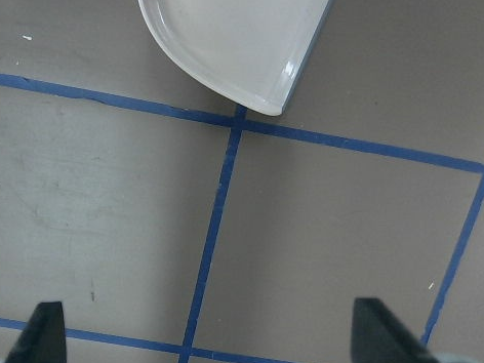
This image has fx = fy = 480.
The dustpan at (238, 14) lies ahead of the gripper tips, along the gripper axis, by 10.7 inches.
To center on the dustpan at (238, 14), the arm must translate right.
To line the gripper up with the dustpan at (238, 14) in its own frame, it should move 1.4 inches right and 5.0 inches up.
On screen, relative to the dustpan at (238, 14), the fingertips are lower.
